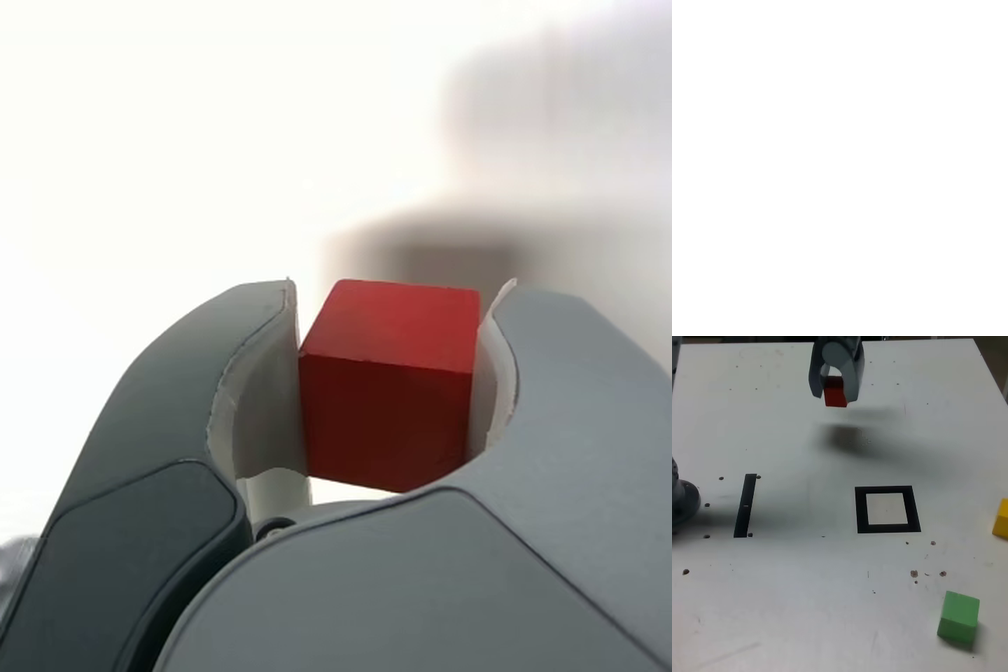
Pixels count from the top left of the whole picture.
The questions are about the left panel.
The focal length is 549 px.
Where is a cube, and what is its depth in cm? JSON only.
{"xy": [392, 387], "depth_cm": 11.3}
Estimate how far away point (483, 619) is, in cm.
5.1
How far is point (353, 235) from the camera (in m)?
0.214
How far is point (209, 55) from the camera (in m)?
0.194
